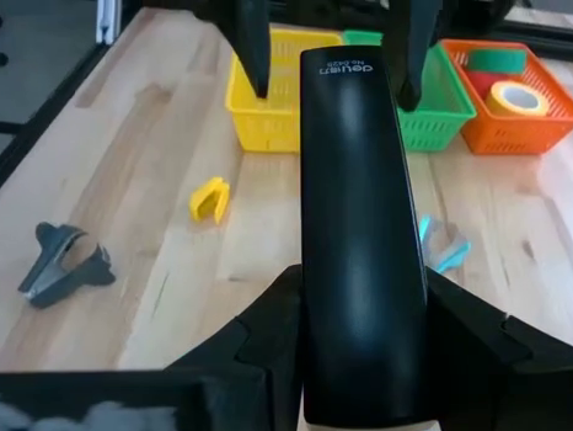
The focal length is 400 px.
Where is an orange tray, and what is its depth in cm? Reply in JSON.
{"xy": [498, 134], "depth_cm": 39.0}
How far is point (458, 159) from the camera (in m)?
0.409
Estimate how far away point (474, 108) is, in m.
0.371
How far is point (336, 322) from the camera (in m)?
0.084
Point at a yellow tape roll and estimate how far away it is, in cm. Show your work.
Position in the image: (515, 99)
Edge pixels: (487, 97), (546, 99)
Span in pixels = sqrt((546 - 487)^2 + (99 - 97)^2) = 59 px
Actual span ≈ 6.2 cm
Depth = focal length * actual span / span in pixels = 400 * 6.2 / 59 = 42.0 cm
